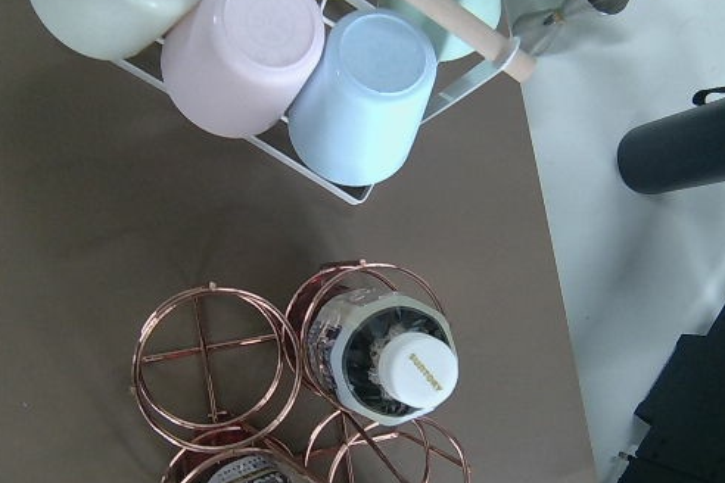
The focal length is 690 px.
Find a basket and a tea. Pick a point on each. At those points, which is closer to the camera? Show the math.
Basket: at (199, 360), depth ≈ 46.7 cm
Tea: at (383, 360), depth ≈ 28.9 cm
Depths: 28.9 < 46.7
Closer to the camera: tea
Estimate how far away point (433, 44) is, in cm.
40.5
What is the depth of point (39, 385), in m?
0.44
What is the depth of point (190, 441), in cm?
45.7
